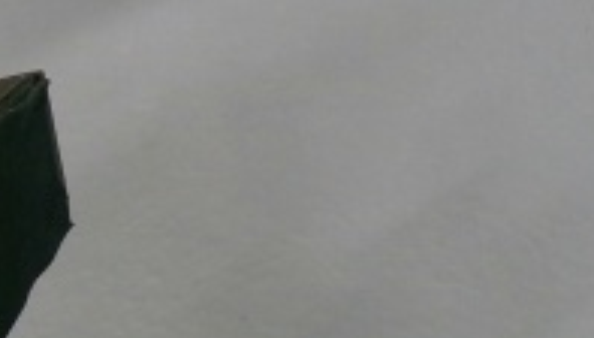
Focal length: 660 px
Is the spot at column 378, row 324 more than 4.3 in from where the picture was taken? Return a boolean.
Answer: true
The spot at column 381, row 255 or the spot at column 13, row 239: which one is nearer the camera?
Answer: the spot at column 13, row 239
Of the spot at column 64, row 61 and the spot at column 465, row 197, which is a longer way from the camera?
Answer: the spot at column 64, row 61
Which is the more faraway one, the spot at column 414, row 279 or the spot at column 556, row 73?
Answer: the spot at column 556, row 73
